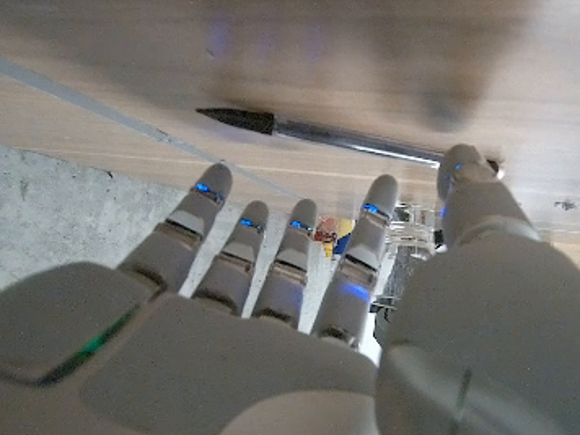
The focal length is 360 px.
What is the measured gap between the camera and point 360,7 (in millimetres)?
81

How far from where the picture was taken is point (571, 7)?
67 mm

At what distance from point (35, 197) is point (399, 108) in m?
0.41

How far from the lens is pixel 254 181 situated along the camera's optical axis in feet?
1.24

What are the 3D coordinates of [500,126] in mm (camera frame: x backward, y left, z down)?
(-130, -81, -32)

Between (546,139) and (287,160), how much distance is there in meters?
0.16

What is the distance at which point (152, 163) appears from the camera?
0.37 meters

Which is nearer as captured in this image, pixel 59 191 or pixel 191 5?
pixel 191 5

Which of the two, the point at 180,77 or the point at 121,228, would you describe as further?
the point at 121,228

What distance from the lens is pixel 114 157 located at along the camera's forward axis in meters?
0.36

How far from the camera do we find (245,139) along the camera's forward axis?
0.698 ft

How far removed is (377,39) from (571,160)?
12.8cm

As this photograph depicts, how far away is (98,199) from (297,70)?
43.5cm

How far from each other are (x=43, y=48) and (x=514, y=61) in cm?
14.8

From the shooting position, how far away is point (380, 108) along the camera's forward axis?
0.13 meters

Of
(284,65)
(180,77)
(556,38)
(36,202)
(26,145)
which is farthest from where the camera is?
(36,202)

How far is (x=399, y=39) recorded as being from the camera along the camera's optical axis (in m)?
0.09

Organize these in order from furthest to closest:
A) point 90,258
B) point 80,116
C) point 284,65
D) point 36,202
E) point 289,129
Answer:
point 90,258 > point 36,202 > point 80,116 > point 289,129 > point 284,65

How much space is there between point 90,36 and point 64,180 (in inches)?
14.54

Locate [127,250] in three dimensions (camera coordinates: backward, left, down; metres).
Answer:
(-0.535, 0.219, 0.043)

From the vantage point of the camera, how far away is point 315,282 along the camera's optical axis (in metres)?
1.48

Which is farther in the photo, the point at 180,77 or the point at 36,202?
the point at 36,202

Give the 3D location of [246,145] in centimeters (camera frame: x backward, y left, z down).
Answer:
(-22.9, 2.4, -4.0)
